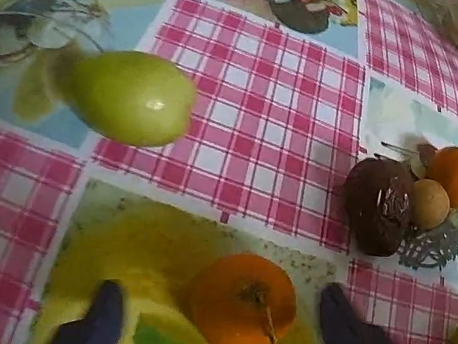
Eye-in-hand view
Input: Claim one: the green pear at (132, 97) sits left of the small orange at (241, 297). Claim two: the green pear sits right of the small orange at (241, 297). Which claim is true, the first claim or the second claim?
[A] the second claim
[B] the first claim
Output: B
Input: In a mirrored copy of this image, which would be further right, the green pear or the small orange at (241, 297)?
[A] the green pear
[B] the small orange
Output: A
